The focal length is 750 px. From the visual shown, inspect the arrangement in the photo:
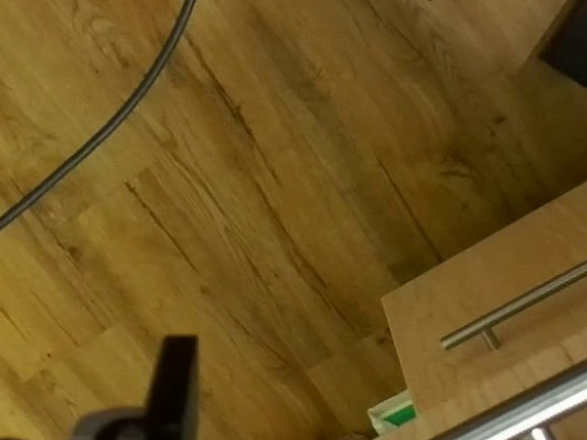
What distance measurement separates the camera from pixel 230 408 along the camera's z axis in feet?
3.550

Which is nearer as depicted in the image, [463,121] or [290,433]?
[463,121]

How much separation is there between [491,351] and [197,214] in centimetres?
47.2

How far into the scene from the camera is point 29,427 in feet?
3.590

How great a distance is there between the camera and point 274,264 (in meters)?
1.022

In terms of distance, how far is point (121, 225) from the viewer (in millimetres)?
1008

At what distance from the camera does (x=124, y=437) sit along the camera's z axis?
11.1cm

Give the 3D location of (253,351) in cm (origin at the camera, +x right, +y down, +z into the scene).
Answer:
(-5.7, 18.7, 105.7)

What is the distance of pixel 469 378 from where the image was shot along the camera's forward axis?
647 millimetres

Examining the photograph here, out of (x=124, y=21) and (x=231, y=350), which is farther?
(x=231, y=350)

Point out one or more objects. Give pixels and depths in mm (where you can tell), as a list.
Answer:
- metal bar handle (515, 421): 217 mm
- cable (23, 206)

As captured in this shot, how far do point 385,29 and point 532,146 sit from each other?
23.9 cm

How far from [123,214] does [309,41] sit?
330 mm

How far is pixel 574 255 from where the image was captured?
741 millimetres

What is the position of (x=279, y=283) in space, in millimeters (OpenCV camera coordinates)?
(-20, 88, 1030)

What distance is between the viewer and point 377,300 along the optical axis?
1036 mm

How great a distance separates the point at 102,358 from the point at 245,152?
1.199 ft
